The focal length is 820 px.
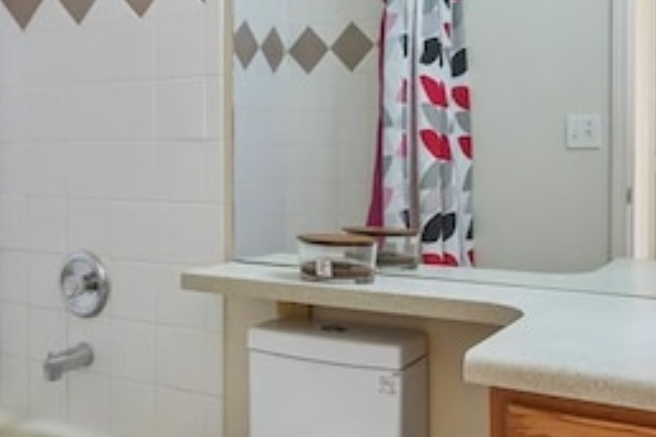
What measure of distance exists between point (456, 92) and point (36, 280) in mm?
1261

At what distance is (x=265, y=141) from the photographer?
2023 millimetres

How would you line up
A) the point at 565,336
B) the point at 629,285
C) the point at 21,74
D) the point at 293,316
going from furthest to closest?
the point at 21,74 → the point at 293,316 → the point at 629,285 → the point at 565,336

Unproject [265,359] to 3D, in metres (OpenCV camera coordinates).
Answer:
(-0.14, 0.30, 1.78)

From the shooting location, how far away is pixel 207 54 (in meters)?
1.98

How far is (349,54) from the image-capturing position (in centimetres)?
196

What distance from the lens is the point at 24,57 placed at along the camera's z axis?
2.24 m

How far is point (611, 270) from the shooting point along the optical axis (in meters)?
1.63

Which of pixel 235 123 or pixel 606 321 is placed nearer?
pixel 606 321

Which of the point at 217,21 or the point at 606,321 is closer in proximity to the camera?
the point at 606,321

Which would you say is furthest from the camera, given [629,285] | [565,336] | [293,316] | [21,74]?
[21,74]

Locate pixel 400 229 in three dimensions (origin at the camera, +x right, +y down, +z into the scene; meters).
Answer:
(0.16, 0.02, 1.86)

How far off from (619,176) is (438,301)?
434 millimetres

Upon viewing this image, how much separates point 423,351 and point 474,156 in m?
0.43

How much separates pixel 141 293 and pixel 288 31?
76cm

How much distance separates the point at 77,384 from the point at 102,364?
0.11 metres

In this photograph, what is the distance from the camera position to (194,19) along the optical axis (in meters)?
1.99

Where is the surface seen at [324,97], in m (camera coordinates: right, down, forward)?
(-0.01, -0.30, 2.00)

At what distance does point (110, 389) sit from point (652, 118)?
4.75 feet

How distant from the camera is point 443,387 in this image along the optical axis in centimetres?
177

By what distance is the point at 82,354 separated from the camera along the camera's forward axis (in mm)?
2130

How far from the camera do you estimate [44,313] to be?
224 cm

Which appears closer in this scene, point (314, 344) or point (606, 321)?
point (606, 321)
